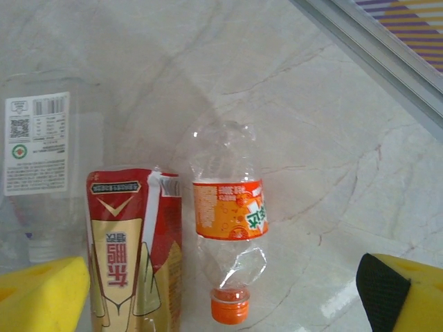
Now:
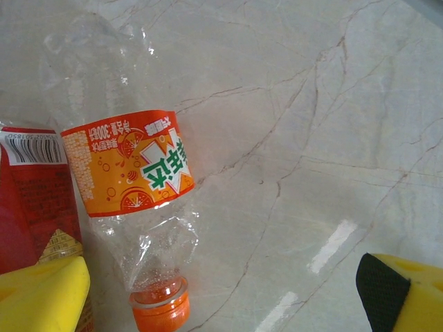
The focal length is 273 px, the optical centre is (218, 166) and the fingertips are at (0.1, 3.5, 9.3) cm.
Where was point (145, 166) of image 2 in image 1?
[248, 214]
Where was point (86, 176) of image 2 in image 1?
[209, 213]
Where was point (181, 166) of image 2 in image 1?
[264, 216]
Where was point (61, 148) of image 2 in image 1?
[181, 187]
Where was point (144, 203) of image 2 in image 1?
[243, 236]
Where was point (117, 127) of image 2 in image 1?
[238, 189]
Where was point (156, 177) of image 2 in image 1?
[253, 221]
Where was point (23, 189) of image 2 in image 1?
[164, 212]
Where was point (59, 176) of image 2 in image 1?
[177, 205]
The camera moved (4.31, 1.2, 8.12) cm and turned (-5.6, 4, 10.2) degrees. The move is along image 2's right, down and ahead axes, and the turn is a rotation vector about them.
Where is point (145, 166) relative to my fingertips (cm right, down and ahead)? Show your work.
In image 1: (248, 214)
Lens distortion: small
With the camera's turn undone = (248, 214) rotated by (5.6, -4, -10.2) degrees = (234, 183)
Shift in x = 234 - 145 = 89 px
Pixels from centre = 234 - 218 = 16 px
Depth = (focal length * move right - pixels from centre * move ahead) / shift = (273 * 4.31 - 16 * 8.12) / 89 = (1176.63 - 129.92) / 89 = 1046.71 / 89 = 11.8 cm
Right of the camera = (x - centre x) * depth / focal length = (145 - 218) * 11.8 / 273 = -3.2 cm
Down from the camera = (y - centre y) * depth / focal length = (166 - 166) * 11.8 / 273 = 0.0 cm
From the fingertips = (right, down, depth) - fingertips = (-3.2, 0.0, 11.8) - (0.1, 3.5, 9.3) = (-3.3, -3.5, 2.5) cm
Would the fingertips close on that exact spot? no
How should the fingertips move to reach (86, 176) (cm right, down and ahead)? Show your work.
In image 1: (209, 213)
Lens distortion: small
With the camera's turn undone = (209, 213) rotated by (5.6, -4, -10.2) degrees = (196, 189)
Shift in x = 196 - 86 = 110 px
Pixels from centre = 196 - 218 = -22 px
Depth = (focal length * move right - pixels from centre * move ahead) / shift = (273 * 4.31 - (-22) * 8.12) / 110 = (1176.63 - (-178.64)) / 110 = 1355.27 / 110 = 12.3 cm
Right of the camera = (x - centre x) * depth / focal length = (86 - 218) * 12.3 / 273 = -5.9 cm
Down from the camera = (y - centre y) * depth / focal length = (176 - 166) * 12.3 / 273 = 0.5 cm
From the fingertips = (right, down, depth) - fingertips = (-5.9, 0.5, 12.3) - (0.1, 3.5, 9.3) = (-6.0, -3.0, 3.0) cm
Would the fingertips close on that exact spot? no
